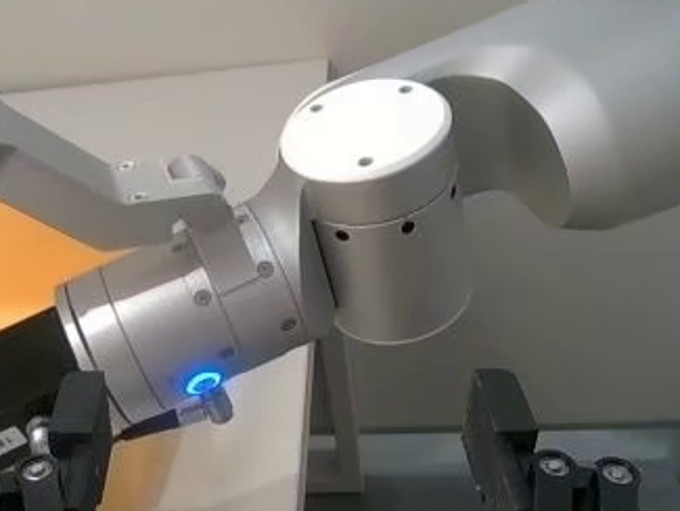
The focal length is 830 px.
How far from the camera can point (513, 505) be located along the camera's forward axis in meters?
0.154

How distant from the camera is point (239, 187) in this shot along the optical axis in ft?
2.281

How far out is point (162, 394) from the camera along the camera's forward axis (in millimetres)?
261

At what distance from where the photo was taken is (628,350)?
43.01 inches

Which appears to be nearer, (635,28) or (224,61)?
(635,28)

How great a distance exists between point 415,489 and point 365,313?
100.4 centimetres

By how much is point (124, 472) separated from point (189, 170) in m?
0.226

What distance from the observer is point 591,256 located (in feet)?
3.290

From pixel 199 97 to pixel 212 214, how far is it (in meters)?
0.612

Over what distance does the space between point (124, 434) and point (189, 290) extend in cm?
6.3

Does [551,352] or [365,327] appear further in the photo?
[551,352]

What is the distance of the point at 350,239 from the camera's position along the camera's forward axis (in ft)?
0.862

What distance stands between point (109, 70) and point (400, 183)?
709mm

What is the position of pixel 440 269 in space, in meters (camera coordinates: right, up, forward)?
(0.032, -0.005, 0.277)

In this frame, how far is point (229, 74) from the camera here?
87.3 cm

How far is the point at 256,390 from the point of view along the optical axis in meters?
0.517

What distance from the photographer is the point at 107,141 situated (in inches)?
31.04

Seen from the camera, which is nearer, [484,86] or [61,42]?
[484,86]

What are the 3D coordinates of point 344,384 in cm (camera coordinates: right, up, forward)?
(0.4, -17.5, 111.1)

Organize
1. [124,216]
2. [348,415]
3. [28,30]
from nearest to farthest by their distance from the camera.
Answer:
1. [124,216]
2. [28,30]
3. [348,415]

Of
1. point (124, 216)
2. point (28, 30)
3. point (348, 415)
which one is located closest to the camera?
point (124, 216)

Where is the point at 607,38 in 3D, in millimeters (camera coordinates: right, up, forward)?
(88, 71, 286)

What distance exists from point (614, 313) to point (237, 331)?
0.880m
